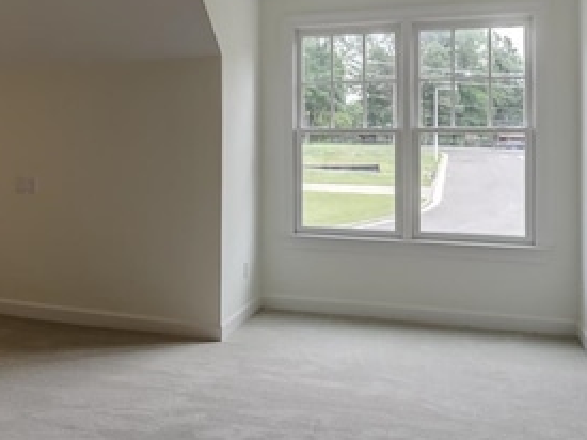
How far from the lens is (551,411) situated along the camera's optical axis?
12.7 feet

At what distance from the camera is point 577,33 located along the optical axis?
5.14 meters

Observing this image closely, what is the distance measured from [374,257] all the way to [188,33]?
7.26ft

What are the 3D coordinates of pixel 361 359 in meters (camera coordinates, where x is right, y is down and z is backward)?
(0.39, 0.85, -4.55)

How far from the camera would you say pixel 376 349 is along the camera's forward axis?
4.79 metres

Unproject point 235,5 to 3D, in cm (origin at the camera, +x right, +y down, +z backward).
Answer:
(-42, -153, -499)

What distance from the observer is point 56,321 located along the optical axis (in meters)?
5.17

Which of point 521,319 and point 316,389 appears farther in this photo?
point 521,319

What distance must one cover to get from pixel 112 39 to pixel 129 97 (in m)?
0.43

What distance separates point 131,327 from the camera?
504 centimetres

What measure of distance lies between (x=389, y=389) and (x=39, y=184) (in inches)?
116

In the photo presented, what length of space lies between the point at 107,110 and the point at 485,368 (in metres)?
3.02

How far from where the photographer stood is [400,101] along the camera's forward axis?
5.54 metres

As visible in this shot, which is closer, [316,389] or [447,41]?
[316,389]

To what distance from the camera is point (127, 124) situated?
196 inches

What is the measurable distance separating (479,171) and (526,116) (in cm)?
50

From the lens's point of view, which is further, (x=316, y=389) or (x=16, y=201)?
(x=16, y=201)

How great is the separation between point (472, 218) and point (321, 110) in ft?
4.54

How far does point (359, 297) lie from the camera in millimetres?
5619

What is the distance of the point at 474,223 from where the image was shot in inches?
218

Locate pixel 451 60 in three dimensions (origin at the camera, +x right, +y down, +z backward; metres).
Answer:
(1.12, -1.18, -5.48)
